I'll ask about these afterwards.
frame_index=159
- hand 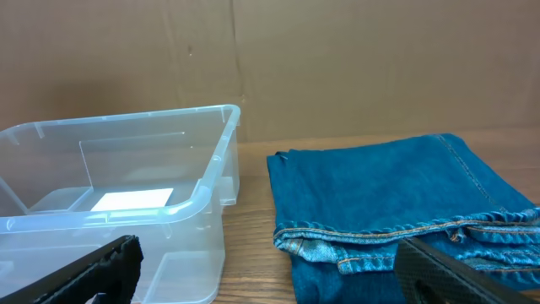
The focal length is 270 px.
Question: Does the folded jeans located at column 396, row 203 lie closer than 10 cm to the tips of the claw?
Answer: no

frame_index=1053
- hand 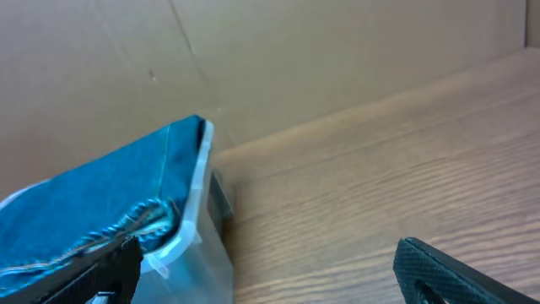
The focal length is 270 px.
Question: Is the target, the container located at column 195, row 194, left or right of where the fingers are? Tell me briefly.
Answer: Pretty sure it's left.

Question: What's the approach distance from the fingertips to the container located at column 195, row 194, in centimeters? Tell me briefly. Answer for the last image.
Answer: Something like 16.3 cm.

